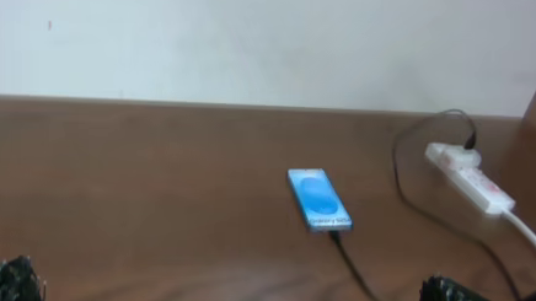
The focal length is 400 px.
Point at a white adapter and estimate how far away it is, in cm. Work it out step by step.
Pixel: (456, 160)
Edges: (440, 143), (509, 210)
Size in pixels = √((509 - 440)² + (210 - 143)²) = 96 px
True size ≈ 17.3 cm
Distance = focal length · true size / size in pixels = 400 · 17.3 / 96 = 72.1 cm
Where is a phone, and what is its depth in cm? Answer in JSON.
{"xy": [322, 209], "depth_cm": 65.9}
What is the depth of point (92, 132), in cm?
80.5
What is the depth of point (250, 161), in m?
0.772
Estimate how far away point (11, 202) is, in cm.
60.8
